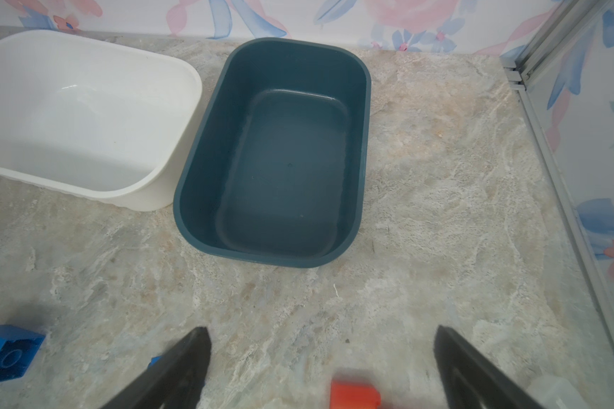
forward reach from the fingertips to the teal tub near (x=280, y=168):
21.7 centimeters.
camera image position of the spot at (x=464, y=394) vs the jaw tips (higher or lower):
Lower.
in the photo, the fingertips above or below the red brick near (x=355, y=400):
Above.
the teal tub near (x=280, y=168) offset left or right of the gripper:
Left by 4.8 centimeters.
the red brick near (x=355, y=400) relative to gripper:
Right by 3.0 centimeters, then down by 14.3 centimeters, then forward by 4.9 centimeters.
